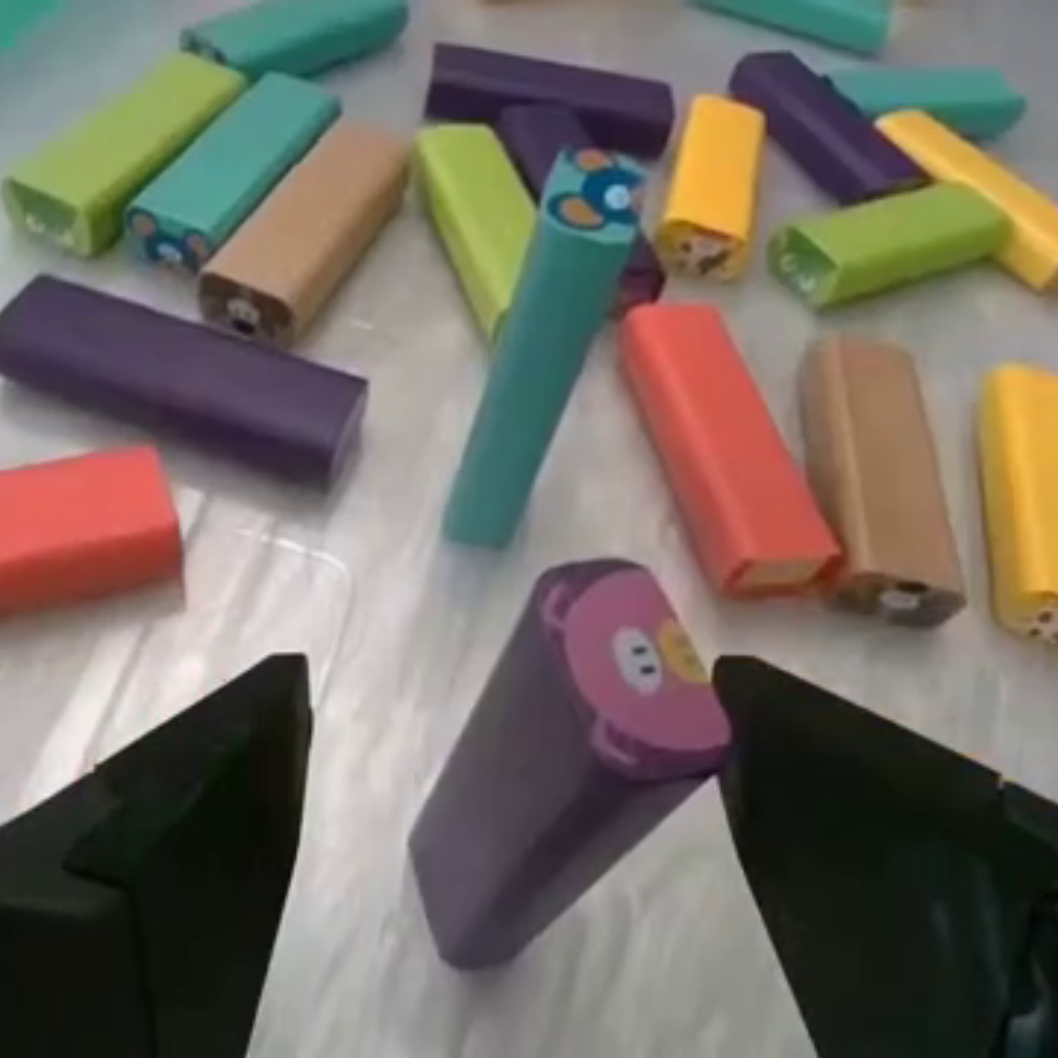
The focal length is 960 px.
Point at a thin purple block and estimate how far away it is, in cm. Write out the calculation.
Pixel: (486, 83)
Edge pixels: (434, 79), (671, 122)
Apparent size = √((671 − 434)² + (122 − 79)²) = 241 px
Actual size ≈ 7.3 cm
Distance from the camera = focal length × actual size ÷ apparent size = 960 × 7.3 ÷ 241 = 29.1 cm
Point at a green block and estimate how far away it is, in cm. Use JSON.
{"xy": [850, 251], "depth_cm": 25.2}
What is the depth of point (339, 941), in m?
0.145
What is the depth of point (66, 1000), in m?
0.052
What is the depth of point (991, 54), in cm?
38.9
